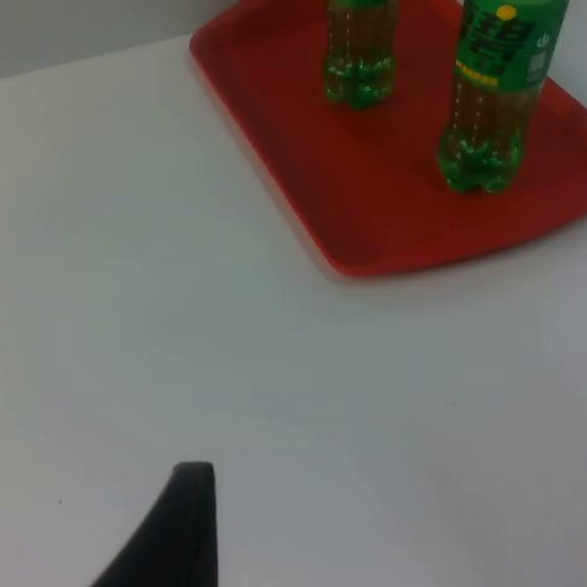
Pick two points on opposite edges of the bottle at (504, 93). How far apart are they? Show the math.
Physical size ≈ 5.6 cm
Edge pixels: (453, 84), (536, 99)
Size in pixels = √((536 - 453)² + (99 - 84)²) = 84 px
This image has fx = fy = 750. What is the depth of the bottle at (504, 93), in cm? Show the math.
Depth = focal length · physical size / size in pixels = 750 · 5.6 / 84 = 50.0 cm
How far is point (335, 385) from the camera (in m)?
0.473
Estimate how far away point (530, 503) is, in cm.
41.6
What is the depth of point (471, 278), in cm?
52.2
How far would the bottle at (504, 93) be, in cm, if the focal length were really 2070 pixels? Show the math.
Depth = focal length · physical size / size in pixels = 2070 · 5.6 / 84 = 138.0 cm
